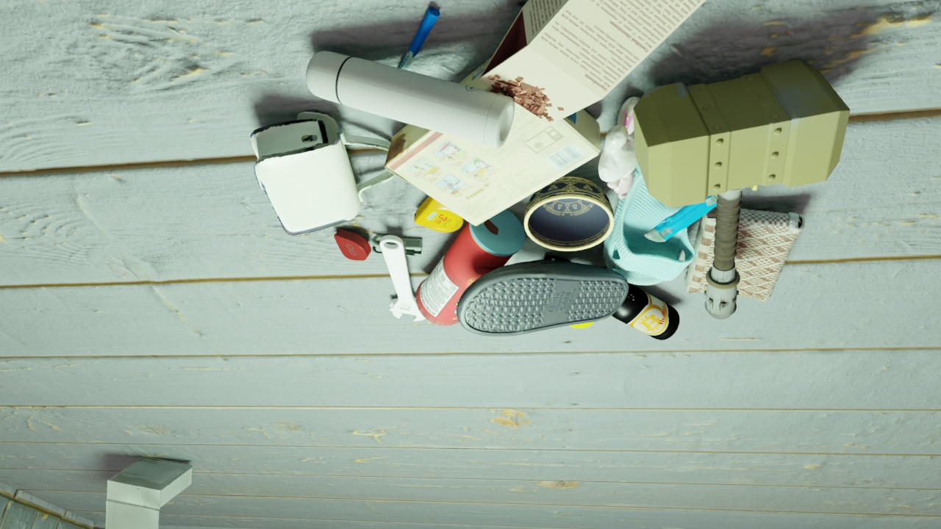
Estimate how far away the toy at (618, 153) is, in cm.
78.1
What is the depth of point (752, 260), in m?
0.916
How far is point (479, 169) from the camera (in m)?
0.765
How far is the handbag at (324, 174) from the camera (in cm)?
85.0
